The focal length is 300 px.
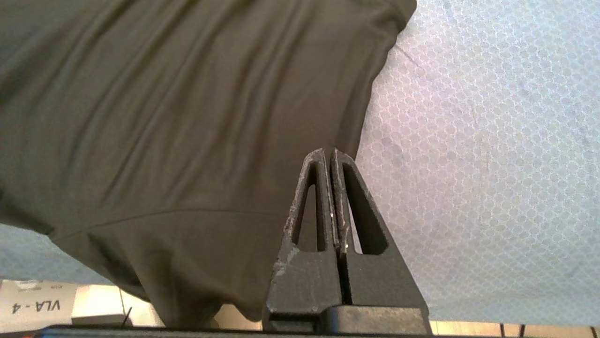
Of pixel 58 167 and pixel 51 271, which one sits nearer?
pixel 58 167

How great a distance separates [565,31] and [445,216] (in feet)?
0.567

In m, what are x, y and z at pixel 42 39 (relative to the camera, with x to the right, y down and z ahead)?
(-0.160, -0.081, 0.185)

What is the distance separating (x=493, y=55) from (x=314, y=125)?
0.487 ft

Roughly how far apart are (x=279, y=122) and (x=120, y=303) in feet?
1.520

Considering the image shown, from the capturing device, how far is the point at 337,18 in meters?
0.210

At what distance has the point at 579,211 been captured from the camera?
0.228 meters

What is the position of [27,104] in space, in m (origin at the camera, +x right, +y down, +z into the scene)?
(-0.169, -0.040, 0.184)

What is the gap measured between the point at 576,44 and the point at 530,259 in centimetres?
17.2

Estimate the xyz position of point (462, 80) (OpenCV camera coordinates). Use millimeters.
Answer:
(118, -65, 220)

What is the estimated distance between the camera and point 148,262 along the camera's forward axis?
0.738 feet

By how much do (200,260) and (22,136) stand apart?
135 mm

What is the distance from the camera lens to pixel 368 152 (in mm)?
214

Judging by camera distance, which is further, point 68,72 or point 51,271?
point 51,271

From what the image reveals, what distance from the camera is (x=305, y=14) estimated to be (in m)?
0.207

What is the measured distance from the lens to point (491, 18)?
233 mm

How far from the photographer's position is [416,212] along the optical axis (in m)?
0.224

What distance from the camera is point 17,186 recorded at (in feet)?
0.617

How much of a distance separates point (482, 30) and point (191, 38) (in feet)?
0.702

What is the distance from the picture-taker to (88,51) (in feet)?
0.624

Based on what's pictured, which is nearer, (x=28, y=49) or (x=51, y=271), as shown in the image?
(x=28, y=49)
